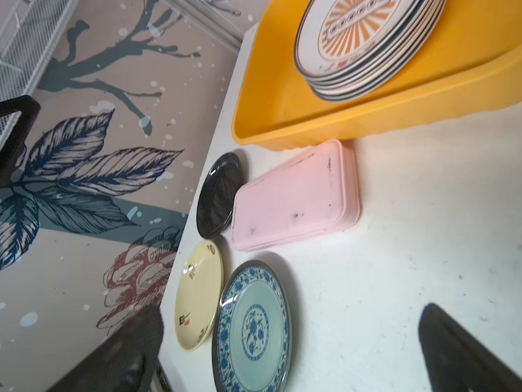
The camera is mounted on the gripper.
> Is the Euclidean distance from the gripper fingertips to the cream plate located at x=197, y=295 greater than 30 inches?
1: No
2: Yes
1
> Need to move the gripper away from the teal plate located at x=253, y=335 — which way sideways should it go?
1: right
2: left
1
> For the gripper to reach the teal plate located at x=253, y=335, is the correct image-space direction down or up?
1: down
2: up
1
